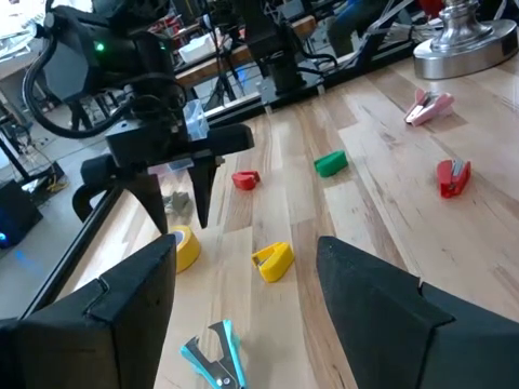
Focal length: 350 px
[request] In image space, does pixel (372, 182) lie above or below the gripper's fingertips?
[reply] Above
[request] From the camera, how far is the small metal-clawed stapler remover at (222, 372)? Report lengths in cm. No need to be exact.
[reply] 25 cm
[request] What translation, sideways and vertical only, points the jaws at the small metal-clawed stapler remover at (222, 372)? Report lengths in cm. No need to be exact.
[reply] Left 1 cm, down 15 cm
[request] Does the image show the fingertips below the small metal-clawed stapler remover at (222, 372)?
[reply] No
